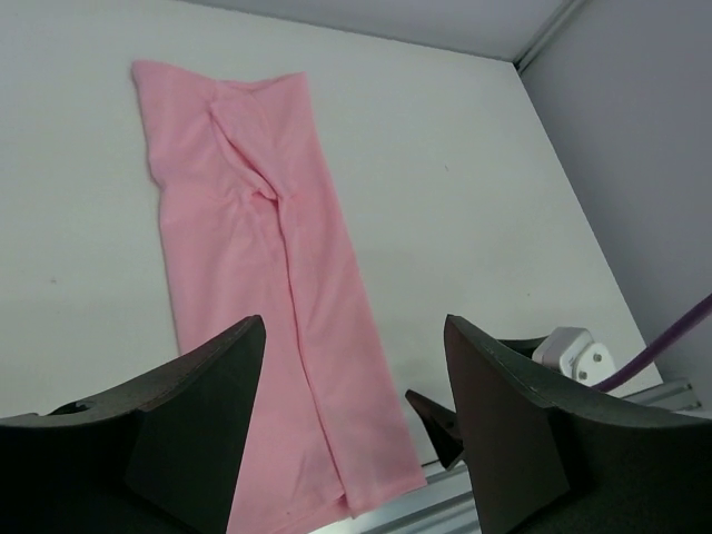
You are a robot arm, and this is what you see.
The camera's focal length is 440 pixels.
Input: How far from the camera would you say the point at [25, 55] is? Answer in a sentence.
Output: The camera sees the point at [25, 55] at a depth of 50.6 cm.
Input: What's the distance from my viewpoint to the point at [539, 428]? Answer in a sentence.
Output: The camera is separated from the point at [539, 428] by 7.4 cm.
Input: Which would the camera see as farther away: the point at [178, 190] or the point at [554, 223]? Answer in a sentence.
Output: As for the point at [178, 190] and the point at [554, 223], the farther away is the point at [554, 223].
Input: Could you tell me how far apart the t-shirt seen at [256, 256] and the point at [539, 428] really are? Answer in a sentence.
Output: The t-shirt seen at [256, 256] and the point at [539, 428] sit about 45.7 cm from each other.
